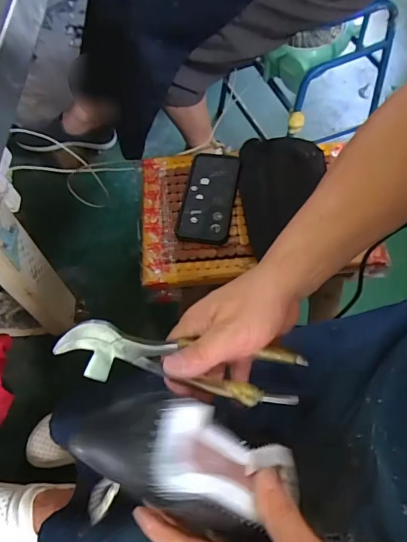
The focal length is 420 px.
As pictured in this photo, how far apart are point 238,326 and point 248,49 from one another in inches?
30.92

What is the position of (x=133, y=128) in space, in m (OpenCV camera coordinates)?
(-0.172, -0.349, 1.016)

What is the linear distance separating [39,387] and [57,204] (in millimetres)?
549

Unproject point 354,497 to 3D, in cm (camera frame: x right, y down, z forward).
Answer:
(14.1, 21.2, 38.8)

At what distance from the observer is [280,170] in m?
0.629

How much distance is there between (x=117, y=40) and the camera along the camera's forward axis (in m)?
0.820

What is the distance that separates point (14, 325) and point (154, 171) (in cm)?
54.7

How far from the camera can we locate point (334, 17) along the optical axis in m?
0.858

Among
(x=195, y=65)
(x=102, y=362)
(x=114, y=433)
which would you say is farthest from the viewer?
(x=195, y=65)

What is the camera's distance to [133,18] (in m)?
0.802

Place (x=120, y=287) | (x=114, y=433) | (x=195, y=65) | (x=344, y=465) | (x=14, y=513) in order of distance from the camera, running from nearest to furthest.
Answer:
(x=114, y=433) < (x=344, y=465) < (x=14, y=513) < (x=195, y=65) < (x=120, y=287)

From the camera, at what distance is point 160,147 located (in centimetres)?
143.8

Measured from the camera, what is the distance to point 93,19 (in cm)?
79.8

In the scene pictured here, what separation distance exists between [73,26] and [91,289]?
1084mm

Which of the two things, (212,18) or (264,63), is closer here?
(212,18)

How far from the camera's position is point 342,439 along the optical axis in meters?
0.393

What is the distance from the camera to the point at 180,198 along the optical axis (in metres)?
0.665

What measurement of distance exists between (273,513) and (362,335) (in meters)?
0.213

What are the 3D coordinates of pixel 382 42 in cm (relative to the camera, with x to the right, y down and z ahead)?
(44.2, -56.6, 102.6)

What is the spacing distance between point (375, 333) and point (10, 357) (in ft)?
2.924

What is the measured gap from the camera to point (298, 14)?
2.719 feet

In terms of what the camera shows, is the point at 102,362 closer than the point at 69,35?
Yes

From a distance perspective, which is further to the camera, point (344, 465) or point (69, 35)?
point (69, 35)
